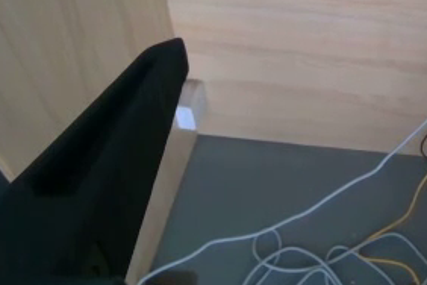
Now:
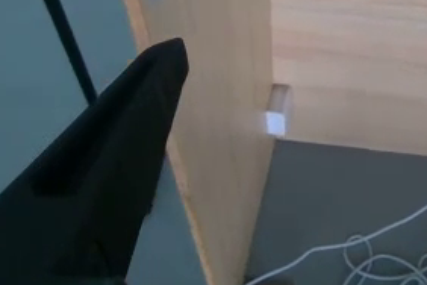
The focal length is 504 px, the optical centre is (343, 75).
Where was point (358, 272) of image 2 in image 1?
[264, 264]
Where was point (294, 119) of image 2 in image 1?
[208, 113]
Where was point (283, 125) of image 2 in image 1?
[193, 119]
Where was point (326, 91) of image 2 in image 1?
[236, 85]
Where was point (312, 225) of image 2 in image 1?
[225, 217]
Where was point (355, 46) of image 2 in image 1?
[254, 38]
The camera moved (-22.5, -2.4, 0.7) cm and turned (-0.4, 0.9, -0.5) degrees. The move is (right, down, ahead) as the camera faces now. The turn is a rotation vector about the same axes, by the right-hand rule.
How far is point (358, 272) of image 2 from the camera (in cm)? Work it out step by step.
Same point in image 1: (264, 264)
Lens distortion: small
With the camera's turn undone = (264, 264) rotated by (0.4, -0.9, 0.5) degrees = (254, 260)
Parallax in x = 254 − 358 = -104 px
Pixels from centre = 254 − 343 = -89 px
Depth = (focal length × move right − pixels from centre × move ahead) / parallax = (504 × (-22.5) − (-89) × 0.7) / (-104) = (-11340 − (-62.3)) / (-104) = -11277.7 / (-104) = 108.4 cm
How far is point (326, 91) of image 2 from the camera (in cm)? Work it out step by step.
Same point in image 1: (236, 85)
Lens distortion: small
With the camera's turn undone = (236, 85) rotated by (0.4, -0.9, 0.5) degrees = (228, 81)
Parallax in x = 228 − 326 = -98 px
Pixels from centre = 228 − 343 = -115 px
Depth = (focal length × move right − pixels from centre × move ahead) / parallax = (504 × (-22.5) − (-115) × 0.7) / (-98) = (-11340 − (-80.5)) / (-98) = -11259.5 / (-98) = 114.9 cm
